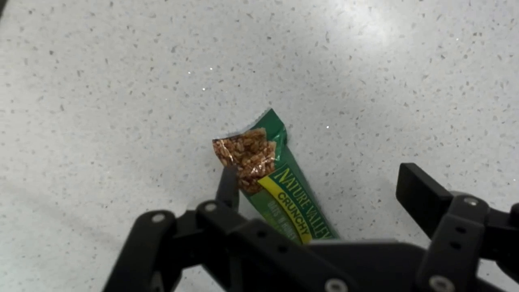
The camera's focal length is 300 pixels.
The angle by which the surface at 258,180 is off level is 14°.
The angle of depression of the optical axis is 75°.
